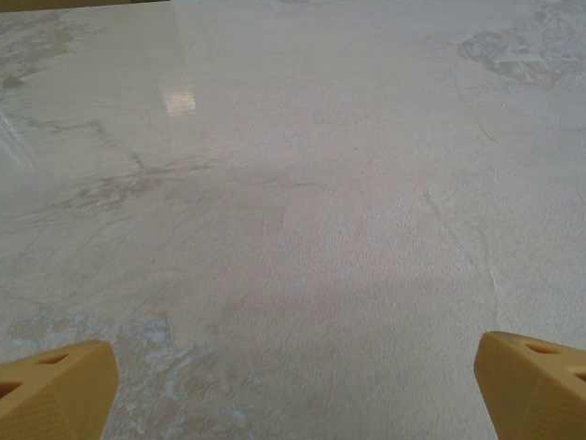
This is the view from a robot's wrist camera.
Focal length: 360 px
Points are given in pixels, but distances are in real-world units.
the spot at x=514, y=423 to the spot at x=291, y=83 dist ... 25.1 cm
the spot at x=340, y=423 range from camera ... 13.8 cm
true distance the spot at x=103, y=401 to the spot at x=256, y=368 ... 7.1 cm
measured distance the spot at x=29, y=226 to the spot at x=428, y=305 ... 21.2 cm
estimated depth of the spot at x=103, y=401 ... 8.9 cm
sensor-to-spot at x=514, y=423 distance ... 8.0 cm
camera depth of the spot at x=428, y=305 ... 16.7 cm
